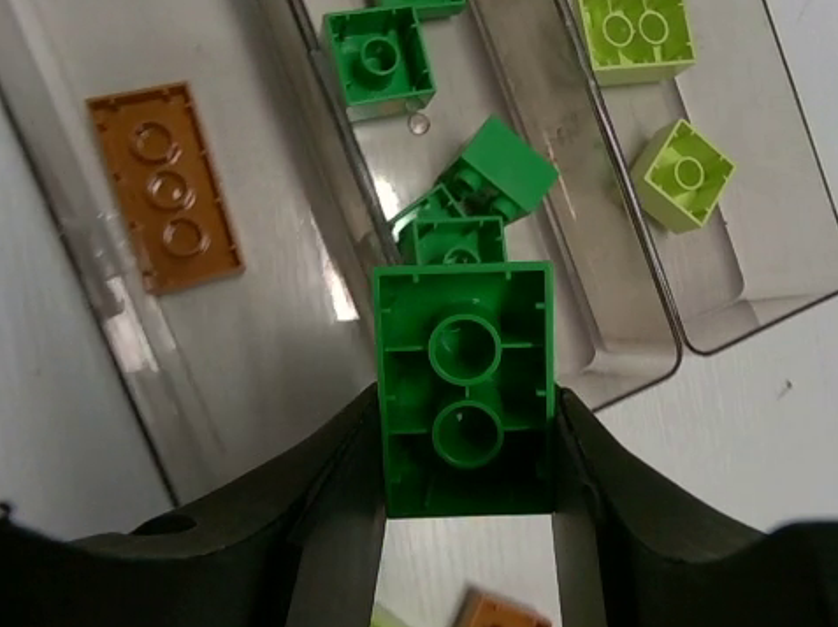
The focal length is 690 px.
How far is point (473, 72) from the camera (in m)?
0.268
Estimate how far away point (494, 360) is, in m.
0.122
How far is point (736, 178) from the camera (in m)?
0.286
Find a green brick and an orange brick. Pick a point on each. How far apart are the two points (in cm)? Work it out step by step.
Green brick: at (462, 332), depth: about 12.7 cm
Orange brick: at (155, 153), depth: about 22.4 cm
Gap across the image: about 12.1 cm
Depth gap = 22.4 - 12.7 = 9.7 cm
Straight-line distance = sqrt(gap across the image^2 + depth gap^2) = sqrt(12.1^2 + 9.7^2) = 15.5 cm
